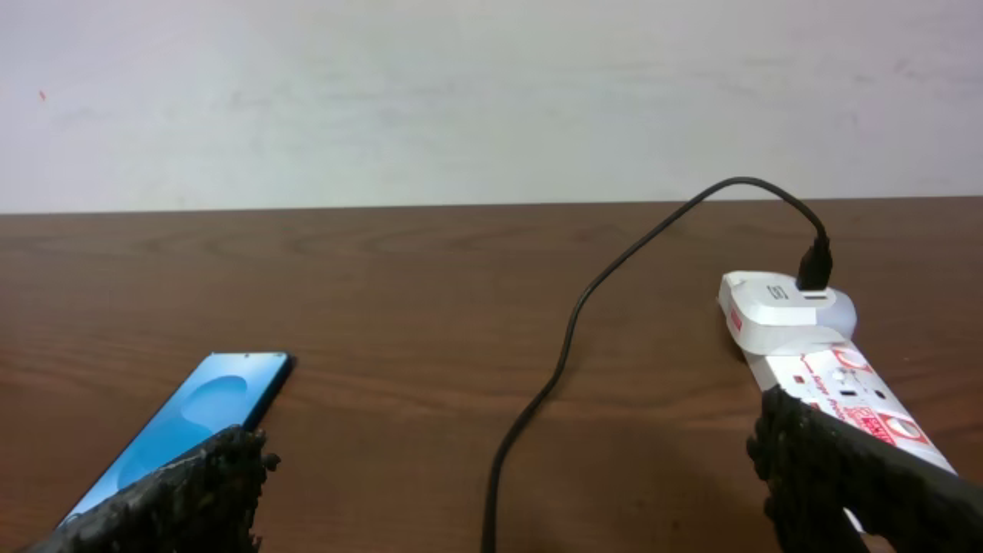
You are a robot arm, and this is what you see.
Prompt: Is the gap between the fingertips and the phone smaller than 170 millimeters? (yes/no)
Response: no

